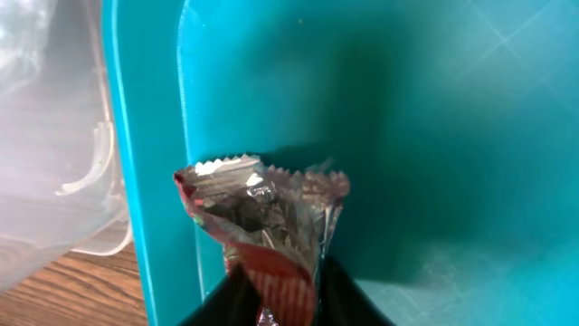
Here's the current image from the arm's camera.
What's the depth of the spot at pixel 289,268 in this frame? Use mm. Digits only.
78

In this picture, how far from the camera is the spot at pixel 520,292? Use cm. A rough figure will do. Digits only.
8

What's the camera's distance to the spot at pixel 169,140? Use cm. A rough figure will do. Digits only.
10

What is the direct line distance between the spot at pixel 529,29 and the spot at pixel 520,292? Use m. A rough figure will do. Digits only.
0.07

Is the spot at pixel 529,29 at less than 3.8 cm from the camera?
No.

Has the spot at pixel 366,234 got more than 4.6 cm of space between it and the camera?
Yes.

